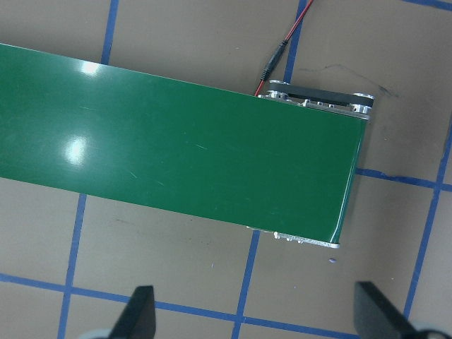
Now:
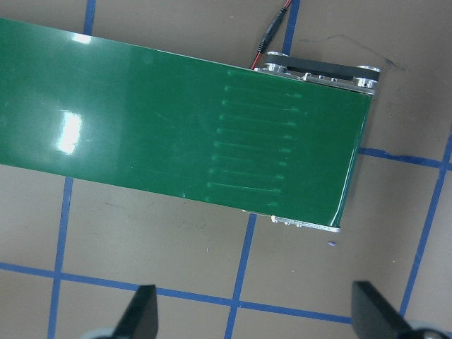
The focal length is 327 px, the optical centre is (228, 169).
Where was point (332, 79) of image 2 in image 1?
[330, 105]
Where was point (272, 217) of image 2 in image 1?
[275, 233]
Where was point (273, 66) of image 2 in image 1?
[275, 93]
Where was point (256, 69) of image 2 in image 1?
[259, 96]
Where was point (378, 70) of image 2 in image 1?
[372, 97]
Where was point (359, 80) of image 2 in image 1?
[355, 106]
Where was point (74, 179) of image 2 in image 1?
[87, 196]
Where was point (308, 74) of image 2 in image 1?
[308, 101]
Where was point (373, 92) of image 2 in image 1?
[368, 117]
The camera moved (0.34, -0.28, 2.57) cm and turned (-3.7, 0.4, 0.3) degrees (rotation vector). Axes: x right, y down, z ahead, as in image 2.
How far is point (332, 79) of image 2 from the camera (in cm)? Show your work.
Same point in image 1: (330, 105)
Lens distortion: small
Without the rotation = (330, 105) rotated by (3.7, -0.4, -0.3) degrees = (329, 82)
Parallax in x = 329 - 332 = -3 px, too small to triangulate
Depth ≈ 35.0 cm
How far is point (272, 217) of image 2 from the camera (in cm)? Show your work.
Same point in image 1: (275, 233)
Lens distortion: small
Without the rotation = (275, 233) rotated by (3.7, -0.4, -0.3) degrees = (272, 211)
Parallax in y = 211 - 217 = -6 px, too small to triangulate
Depth ≈ 36.9 cm
